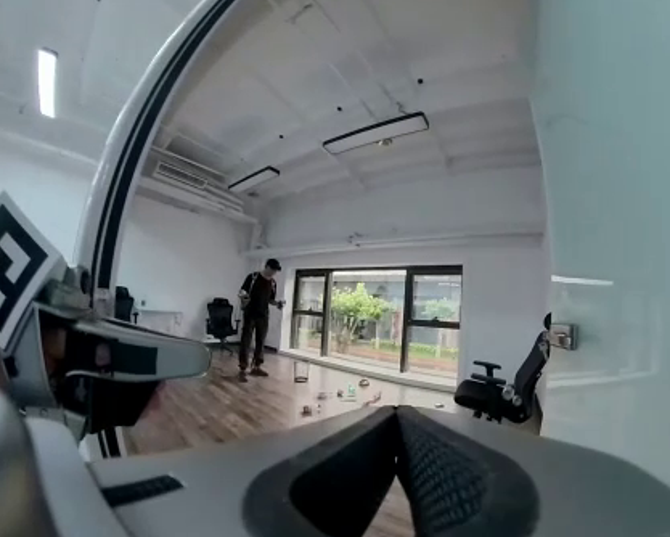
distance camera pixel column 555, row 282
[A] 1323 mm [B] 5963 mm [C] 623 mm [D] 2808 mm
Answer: C
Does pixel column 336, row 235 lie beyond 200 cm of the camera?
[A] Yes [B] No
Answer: A
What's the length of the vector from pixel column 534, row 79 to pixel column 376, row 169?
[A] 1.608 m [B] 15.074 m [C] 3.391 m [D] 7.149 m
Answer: C
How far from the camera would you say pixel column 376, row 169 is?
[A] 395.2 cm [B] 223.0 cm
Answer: A
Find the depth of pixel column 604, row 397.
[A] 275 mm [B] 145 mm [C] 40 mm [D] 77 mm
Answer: A
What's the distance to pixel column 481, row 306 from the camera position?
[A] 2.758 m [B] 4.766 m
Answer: A
